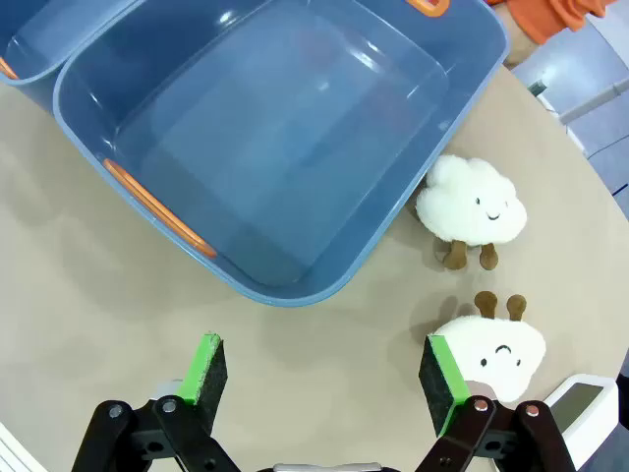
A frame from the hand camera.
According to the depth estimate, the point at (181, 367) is 227 millimetres from the camera.
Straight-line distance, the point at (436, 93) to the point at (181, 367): 302 millimetres.
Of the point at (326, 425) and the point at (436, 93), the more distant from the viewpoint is the point at (436, 93).
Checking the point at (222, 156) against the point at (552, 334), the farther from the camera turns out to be the point at (552, 334).
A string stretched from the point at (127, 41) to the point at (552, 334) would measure 426 millimetres.
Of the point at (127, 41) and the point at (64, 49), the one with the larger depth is the point at (64, 49).
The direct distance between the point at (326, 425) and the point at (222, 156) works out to 210 millimetres.
